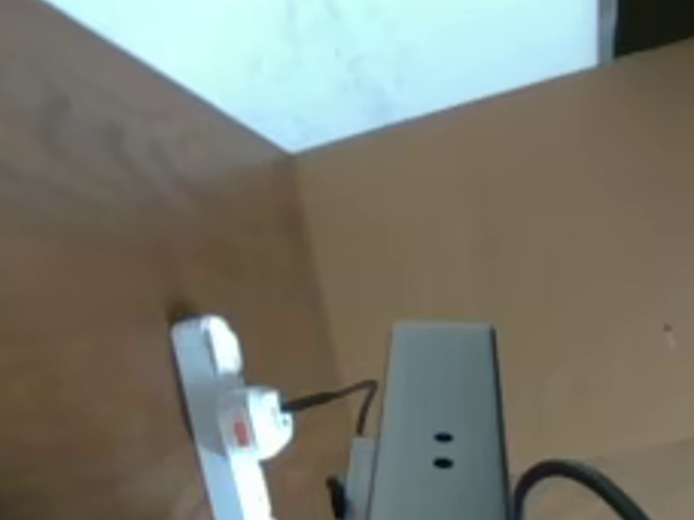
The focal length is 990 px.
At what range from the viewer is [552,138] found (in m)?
1.08

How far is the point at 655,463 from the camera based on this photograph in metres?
1.02

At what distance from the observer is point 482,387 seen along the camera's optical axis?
0.371ft

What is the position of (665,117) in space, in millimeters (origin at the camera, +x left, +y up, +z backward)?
(-338, 150, -1047)

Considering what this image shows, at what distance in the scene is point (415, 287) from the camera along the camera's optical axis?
1.12 metres

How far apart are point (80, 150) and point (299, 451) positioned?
39.1cm

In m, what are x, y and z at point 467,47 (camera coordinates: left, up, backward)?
(-0.114, 0.195, -0.939)

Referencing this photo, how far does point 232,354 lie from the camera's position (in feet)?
2.40

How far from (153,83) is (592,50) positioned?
463 mm

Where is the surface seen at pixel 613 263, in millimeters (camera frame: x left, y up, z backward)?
(-286, -4, -1049)

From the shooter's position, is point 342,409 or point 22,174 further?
point 342,409

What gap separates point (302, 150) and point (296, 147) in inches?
0.57

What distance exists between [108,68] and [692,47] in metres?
0.62

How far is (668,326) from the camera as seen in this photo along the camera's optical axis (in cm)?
102.4

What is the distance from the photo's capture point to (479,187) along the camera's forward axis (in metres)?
1.10

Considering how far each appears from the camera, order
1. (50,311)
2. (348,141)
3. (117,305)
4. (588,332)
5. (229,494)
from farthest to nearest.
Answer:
(348,141) → (588,332) → (229,494) → (117,305) → (50,311)

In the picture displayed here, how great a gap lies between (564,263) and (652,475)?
247 mm

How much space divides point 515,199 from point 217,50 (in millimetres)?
408

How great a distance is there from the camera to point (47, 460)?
1.697 ft

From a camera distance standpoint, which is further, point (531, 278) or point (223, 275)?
point (531, 278)

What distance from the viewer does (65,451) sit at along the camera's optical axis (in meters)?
0.54

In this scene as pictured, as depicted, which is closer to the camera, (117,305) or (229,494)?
(117,305)

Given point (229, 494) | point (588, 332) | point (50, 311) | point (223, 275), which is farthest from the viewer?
point (588, 332)
